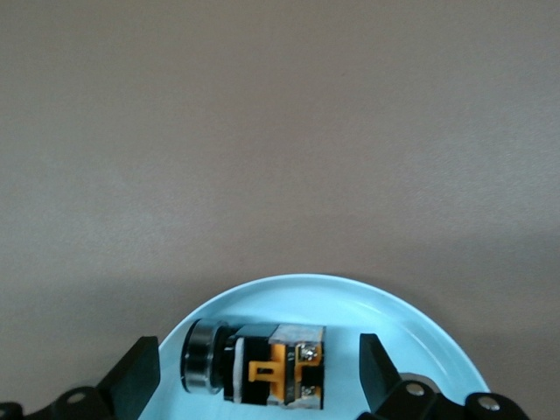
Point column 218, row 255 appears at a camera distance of 191 mm.
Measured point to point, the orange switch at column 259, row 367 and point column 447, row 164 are 139 mm apart.
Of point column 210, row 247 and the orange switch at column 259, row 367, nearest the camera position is the orange switch at column 259, row 367.
